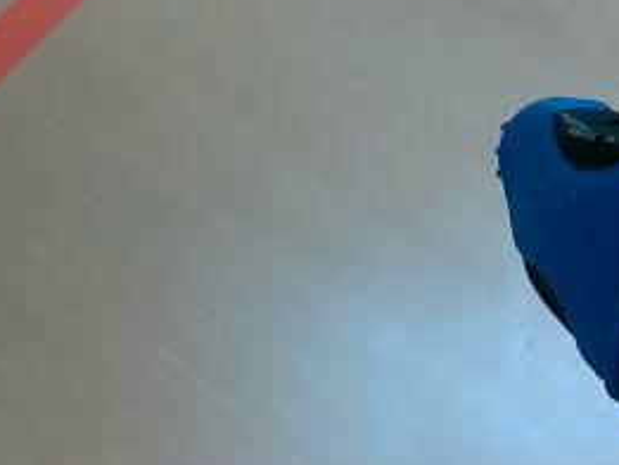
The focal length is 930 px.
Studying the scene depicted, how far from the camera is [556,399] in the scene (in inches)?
12.60

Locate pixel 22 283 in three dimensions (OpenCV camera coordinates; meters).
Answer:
(-0.095, 0.017, 0.305)

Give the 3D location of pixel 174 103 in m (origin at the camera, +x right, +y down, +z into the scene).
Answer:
(-0.050, -0.048, 0.340)

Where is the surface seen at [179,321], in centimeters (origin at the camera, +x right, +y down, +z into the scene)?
(-4.3, 2.9, 31.0)

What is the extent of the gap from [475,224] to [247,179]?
82 millimetres

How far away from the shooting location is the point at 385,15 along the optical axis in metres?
0.370

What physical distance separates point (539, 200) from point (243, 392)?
213 millimetres

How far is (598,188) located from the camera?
9.4 centimetres

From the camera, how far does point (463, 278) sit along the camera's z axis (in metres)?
0.331

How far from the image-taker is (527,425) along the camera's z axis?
1.035 ft

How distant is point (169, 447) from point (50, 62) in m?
0.146

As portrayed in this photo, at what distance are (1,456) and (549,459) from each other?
17.1cm

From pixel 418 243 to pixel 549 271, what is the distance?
22.9 cm

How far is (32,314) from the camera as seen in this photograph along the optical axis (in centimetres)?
30.2

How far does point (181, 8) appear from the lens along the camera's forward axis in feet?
1.167

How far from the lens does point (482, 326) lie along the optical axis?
0.326 metres

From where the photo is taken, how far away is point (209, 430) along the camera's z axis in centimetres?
29.9

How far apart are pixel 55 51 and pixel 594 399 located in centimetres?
22.4

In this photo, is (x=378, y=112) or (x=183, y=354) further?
(x=378, y=112)

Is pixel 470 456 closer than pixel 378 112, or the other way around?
pixel 470 456
